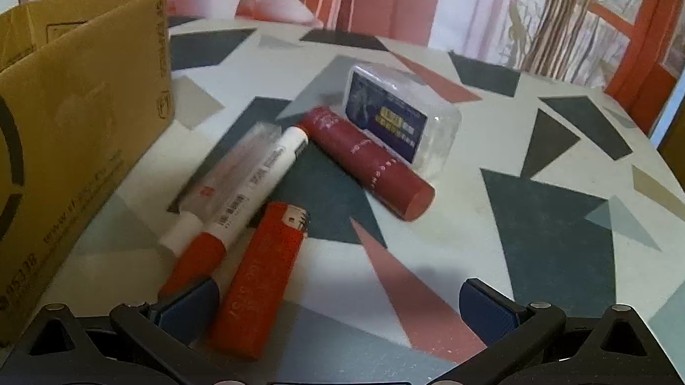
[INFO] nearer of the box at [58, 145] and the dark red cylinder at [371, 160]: box
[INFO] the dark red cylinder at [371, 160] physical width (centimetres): 2.5
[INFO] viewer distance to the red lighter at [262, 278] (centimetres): 14.9
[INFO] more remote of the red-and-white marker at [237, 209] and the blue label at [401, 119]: blue label
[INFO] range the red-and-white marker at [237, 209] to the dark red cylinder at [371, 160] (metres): 0.081
